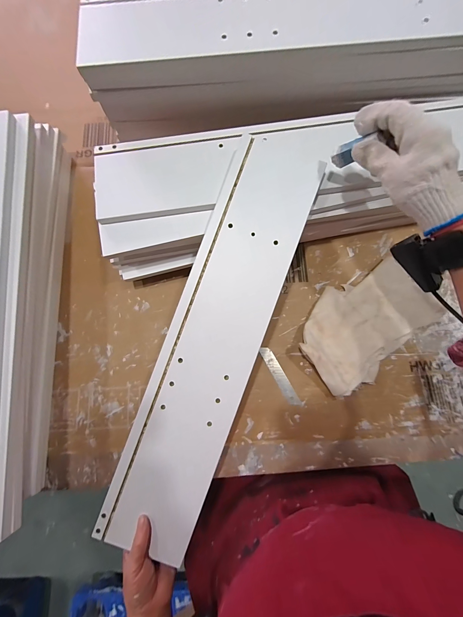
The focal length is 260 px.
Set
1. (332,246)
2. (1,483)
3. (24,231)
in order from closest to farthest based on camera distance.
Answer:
(1,483)
(24,231)
(332,246)

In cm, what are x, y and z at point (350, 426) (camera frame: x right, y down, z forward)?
(17.5, 17.3, 37.5)

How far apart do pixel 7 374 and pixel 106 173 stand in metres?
0.29

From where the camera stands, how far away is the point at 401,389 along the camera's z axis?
1.269 ft

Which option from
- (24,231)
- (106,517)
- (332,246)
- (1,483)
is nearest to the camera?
(1,483)

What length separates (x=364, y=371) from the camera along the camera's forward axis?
15.04 inches

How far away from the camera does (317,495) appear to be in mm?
340

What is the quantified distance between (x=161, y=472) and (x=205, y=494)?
0.206ft

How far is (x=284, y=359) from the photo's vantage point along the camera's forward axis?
398mm

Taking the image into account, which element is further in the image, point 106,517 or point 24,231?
point 24,231

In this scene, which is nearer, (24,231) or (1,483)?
(1,483)

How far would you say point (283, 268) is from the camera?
33.8cm

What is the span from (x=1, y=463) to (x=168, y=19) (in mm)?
575

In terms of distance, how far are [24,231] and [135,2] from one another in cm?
33.4

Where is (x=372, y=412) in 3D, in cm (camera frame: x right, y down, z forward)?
(20.9, 15.4, 37.9)

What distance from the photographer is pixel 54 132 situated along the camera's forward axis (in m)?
0.44

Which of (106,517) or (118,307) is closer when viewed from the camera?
(106,517)

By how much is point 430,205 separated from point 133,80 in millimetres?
402

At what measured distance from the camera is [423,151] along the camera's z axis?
24.3 centimetres

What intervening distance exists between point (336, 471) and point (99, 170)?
56.0 cm

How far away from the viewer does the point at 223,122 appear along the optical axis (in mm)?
436

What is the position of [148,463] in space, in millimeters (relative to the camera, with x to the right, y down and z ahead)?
(-108, 201, 330)

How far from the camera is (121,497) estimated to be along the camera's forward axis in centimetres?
32.8
